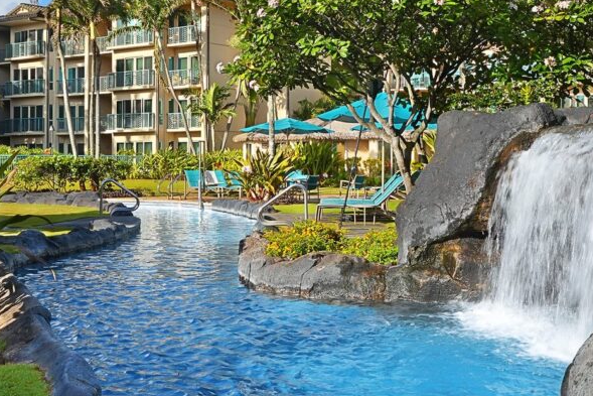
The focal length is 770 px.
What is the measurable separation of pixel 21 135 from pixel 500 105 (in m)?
49.2

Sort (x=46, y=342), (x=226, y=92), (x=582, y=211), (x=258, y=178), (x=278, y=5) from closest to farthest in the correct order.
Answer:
1. (x=46, y=342)
2. (x=582, y=211)
3. (x=278, y=5)
4. (x=258, y=178)
5. (x=226, y=92)

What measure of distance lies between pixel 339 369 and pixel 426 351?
1.18 metres

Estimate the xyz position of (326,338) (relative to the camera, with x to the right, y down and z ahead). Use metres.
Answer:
(0.37, 1.67, 9.40)

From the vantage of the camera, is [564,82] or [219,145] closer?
[564,82]

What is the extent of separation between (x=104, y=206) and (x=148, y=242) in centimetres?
690

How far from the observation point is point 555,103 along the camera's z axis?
17998 mm

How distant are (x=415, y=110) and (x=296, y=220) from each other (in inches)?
178

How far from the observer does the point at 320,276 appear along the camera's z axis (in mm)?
11780

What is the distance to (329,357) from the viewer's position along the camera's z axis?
8.58 metres

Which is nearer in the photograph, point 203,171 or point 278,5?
point 278,5

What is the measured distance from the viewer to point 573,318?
945cm

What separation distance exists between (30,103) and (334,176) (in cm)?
3403

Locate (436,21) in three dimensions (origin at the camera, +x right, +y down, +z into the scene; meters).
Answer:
(2.82, -3.54, 15.21)

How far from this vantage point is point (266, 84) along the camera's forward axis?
17.0 m

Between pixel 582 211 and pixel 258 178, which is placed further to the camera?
pixel 258 178

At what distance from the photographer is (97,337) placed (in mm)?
9374

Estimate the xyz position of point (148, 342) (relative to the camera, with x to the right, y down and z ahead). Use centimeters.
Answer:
(-170, 165, 911)

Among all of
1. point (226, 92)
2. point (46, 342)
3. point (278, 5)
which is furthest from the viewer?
point (226, 92)

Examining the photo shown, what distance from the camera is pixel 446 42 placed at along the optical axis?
16129 millimetres

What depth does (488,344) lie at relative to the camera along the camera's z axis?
9.01m

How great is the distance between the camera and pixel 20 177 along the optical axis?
32345 mm

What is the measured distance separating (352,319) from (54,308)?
4.19 meters
